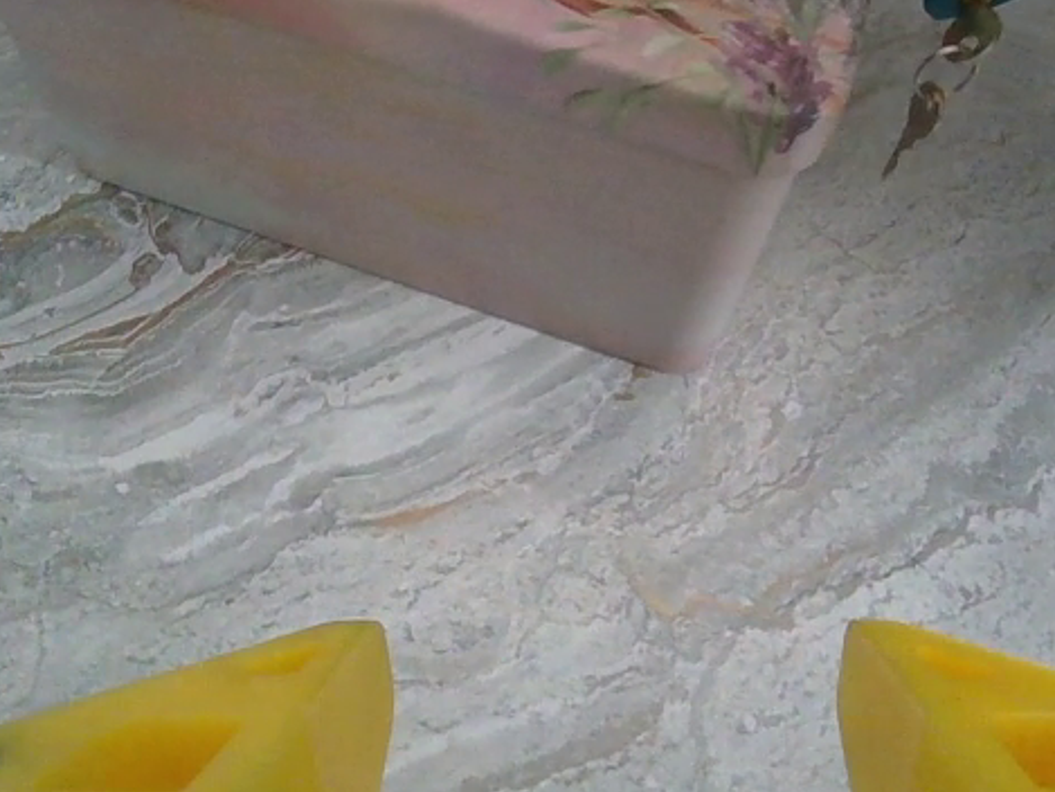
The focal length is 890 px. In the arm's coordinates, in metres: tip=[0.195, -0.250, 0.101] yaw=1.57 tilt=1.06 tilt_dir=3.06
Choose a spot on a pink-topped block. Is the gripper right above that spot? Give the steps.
Pink-topped block: pixel (509, 55)
Spot straight below the gripper: (553, 789)
Offset right in the image ≈ -0.017 m
Offset up in the image ≈ 0.098 m
Image right, in the arm's axes = (cos(yaw), sin(yaw)) = (cos(1.57), sin(1.57)) = (0.001, 1.000)
Image up, in the arm's axes = (-sin(yaw), cos(yaw)) = (-1.000, 0.001)
Move = offset right × image right + offset up × image up = -0.017 × (0.001, 1.000) + 0.098 × (-1.000, 0.001) = (-0.098, -0.017) m
Goal = tip + move = (0.195, -0.250) + (-0.098, -0.017) = (0.097, -0.267) m
Distance to move = √((-0.098)² + (-0.017)²) = 0.099 m
Lined up (within 0.02 m)? 0.099 ≥ 0.02, so no
